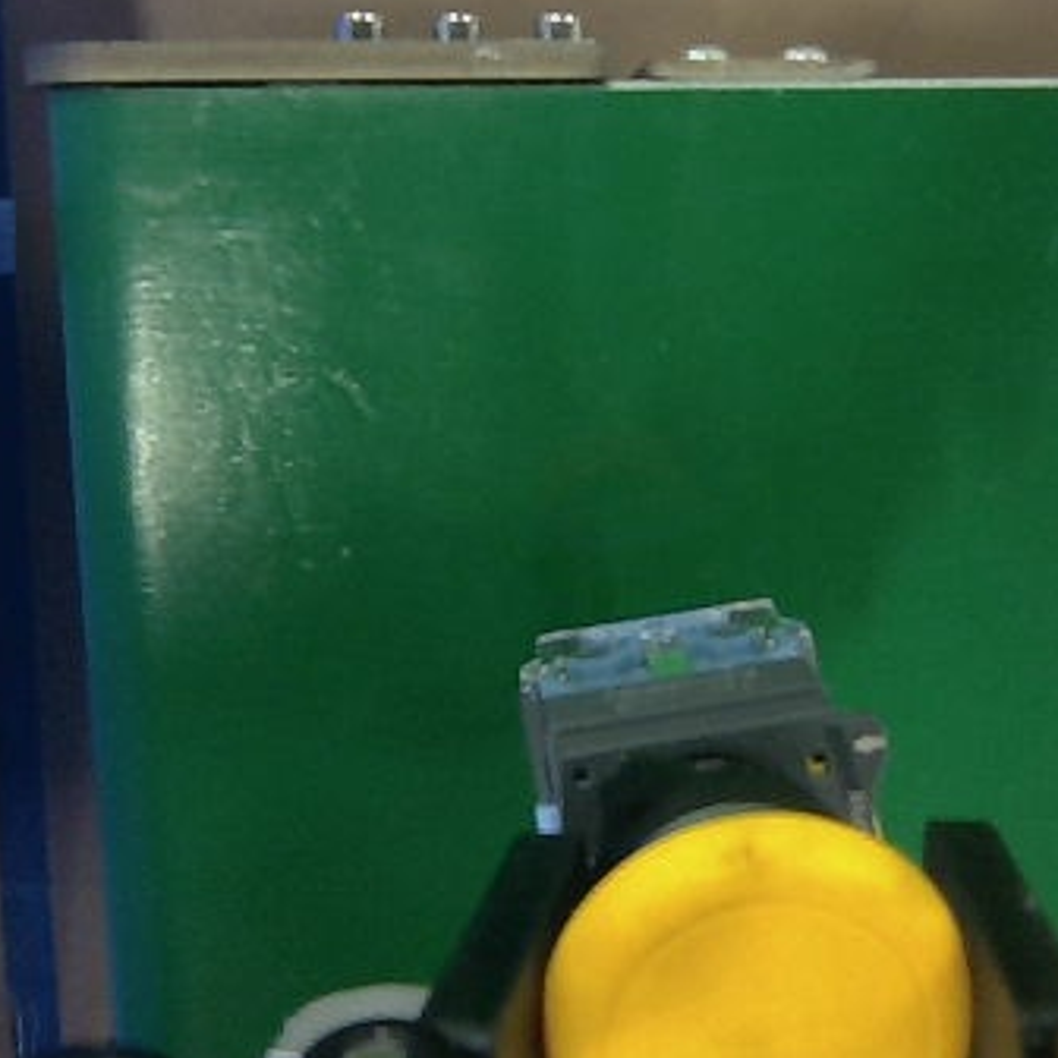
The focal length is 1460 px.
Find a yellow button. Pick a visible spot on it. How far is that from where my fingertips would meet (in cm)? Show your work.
Where the fingertips would meet: at (742, 916), depth: about 16.0 cm
Yellow button: at (757, 984), depth: about 12.0 cm
Ahead = object depth - fingertip depth = 12.0 - 16.0 = -4.0 cm
Right of the fingertips: about -0.2 cm
Down from the fingertips: about -0.9 cm
Distance = sqrt(ahead^2 + right^2 + down^2) = sqrt((-4.0)^2 + (-0.2)^2 + (-0.9)^2) = 4.1 cm
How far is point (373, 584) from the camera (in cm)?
20.7
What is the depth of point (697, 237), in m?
0.206
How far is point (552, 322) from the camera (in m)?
0.205
